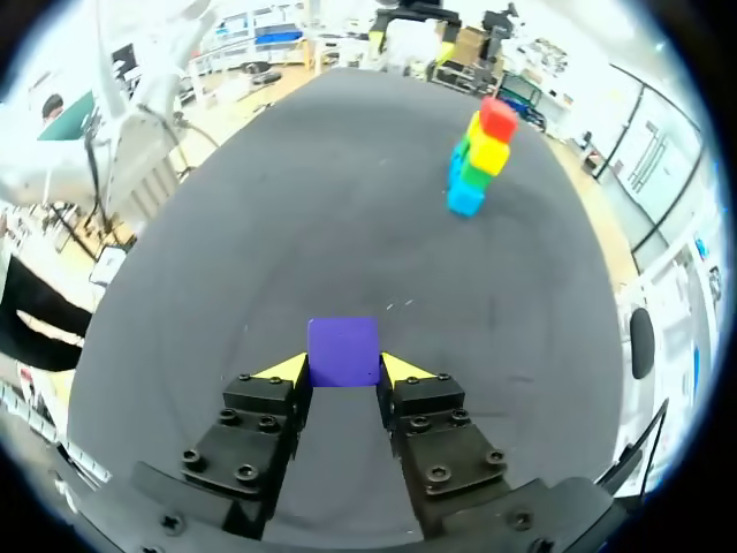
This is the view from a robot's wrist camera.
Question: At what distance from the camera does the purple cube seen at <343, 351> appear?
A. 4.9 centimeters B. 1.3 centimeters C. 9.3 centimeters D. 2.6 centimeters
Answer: C

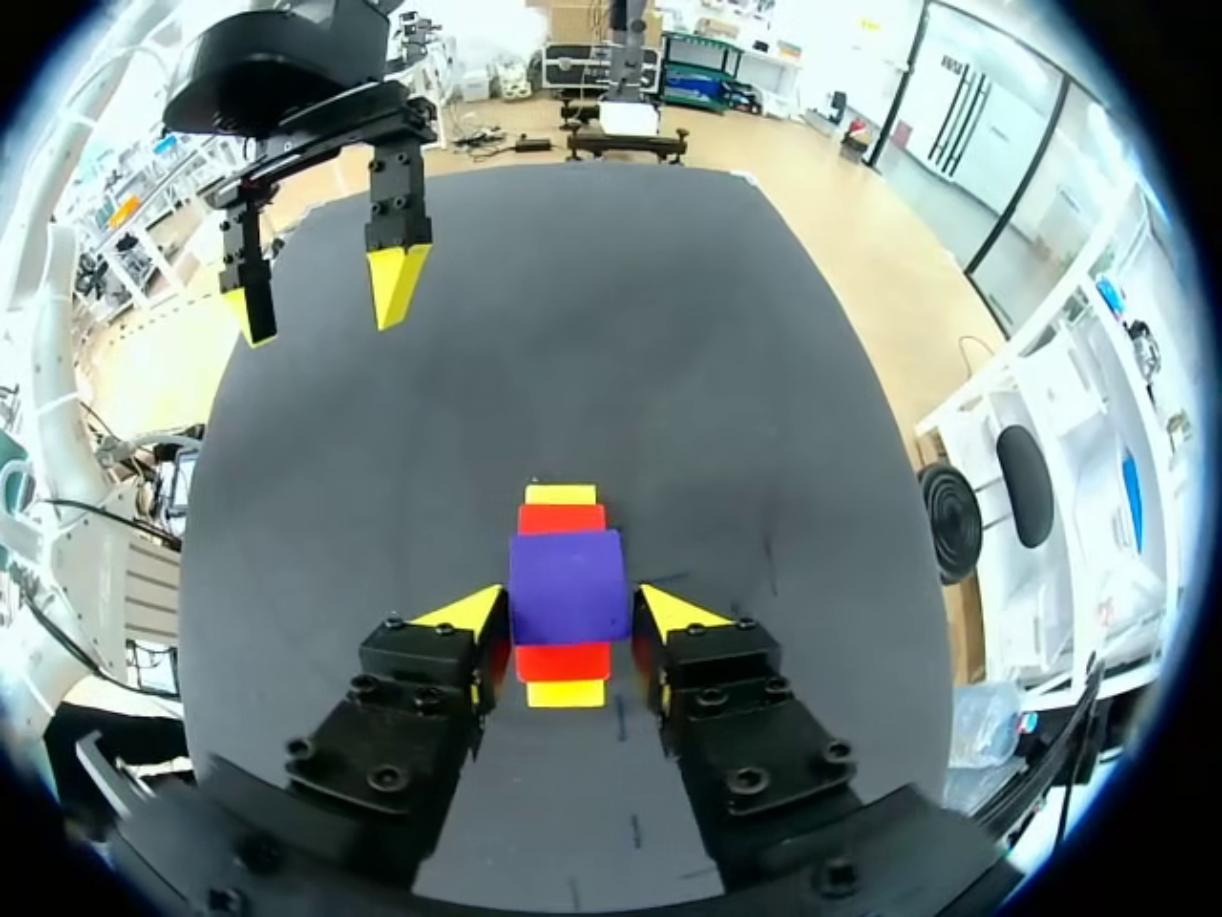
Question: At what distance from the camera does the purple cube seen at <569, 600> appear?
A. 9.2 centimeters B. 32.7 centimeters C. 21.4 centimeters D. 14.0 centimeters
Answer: A

